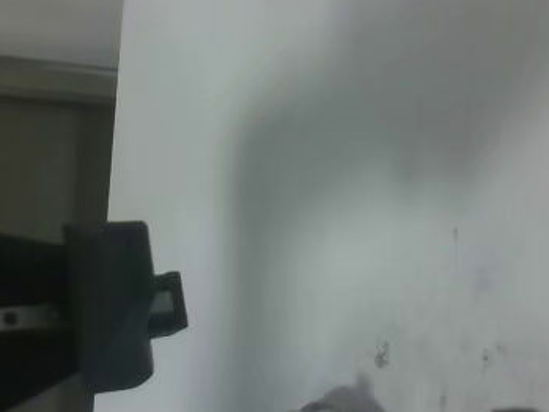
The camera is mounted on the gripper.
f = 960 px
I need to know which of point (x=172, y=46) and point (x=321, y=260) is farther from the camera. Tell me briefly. Of point (x=172, y=46) and point (x=321, y=260), the one farther from the camera is point (x=172, y=46).
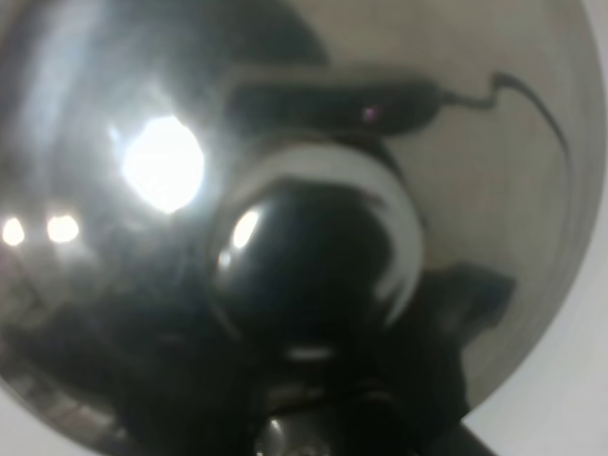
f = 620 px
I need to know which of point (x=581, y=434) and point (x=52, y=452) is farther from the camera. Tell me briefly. Of point (x=581, y=434) and point (x=52, y=452), the one farther from the camera is point (x=581, y=434).
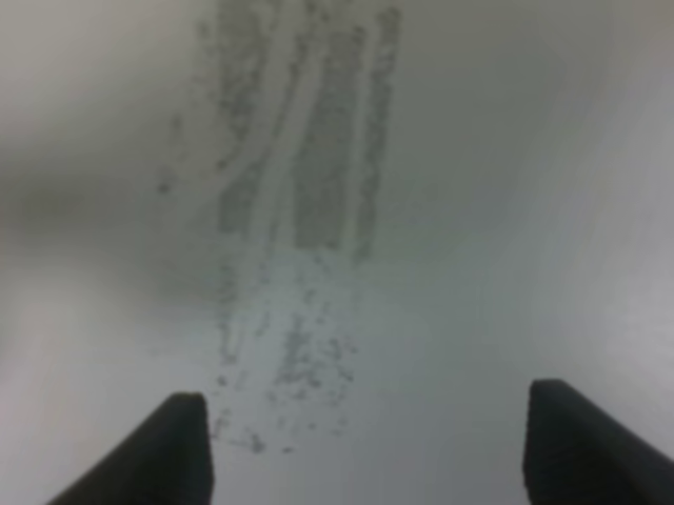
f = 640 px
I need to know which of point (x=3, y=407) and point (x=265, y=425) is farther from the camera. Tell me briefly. Of point (x=3, y=407) and point (x=265, y=425), the one farther from the camera is point (x=265, y=425).
